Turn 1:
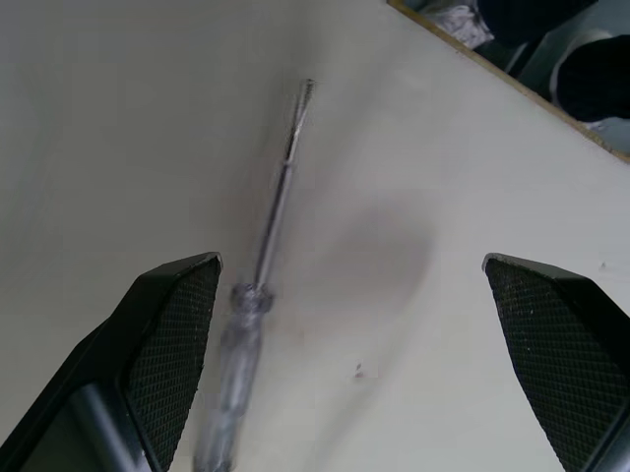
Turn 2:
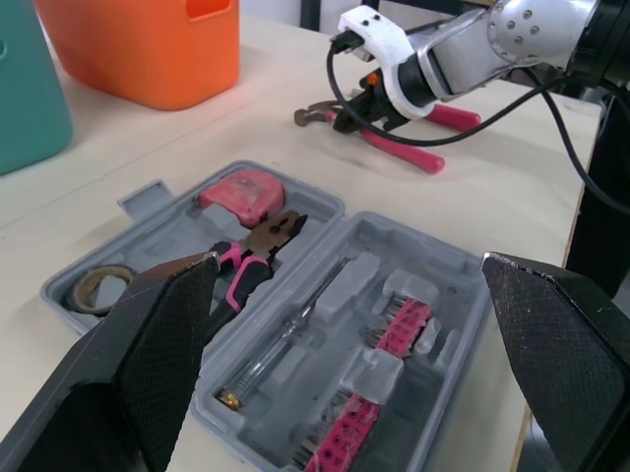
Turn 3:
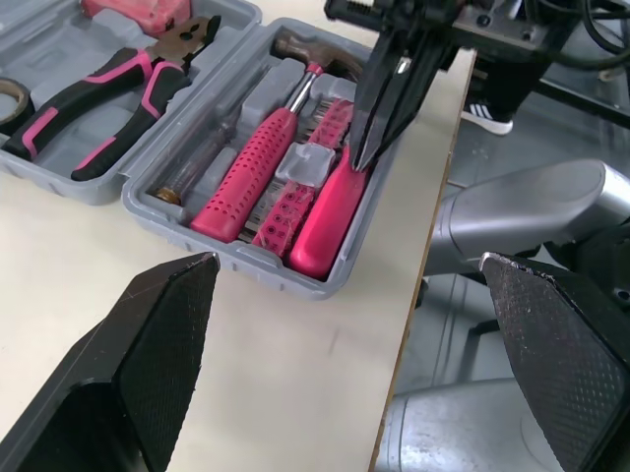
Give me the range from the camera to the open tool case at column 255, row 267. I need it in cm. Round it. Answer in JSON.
{"result_cm": 18}
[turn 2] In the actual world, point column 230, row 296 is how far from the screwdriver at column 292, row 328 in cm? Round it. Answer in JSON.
{"result_cm": 5}
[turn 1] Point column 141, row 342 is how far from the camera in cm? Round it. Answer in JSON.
{"result_cm": 6}
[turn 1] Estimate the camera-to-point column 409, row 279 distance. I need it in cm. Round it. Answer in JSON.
{"result_cm": 12}
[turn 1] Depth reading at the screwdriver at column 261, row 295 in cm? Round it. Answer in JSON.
{"result_cm": 11}
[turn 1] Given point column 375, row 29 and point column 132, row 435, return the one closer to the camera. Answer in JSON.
{"result": "point column 132, row 435"}
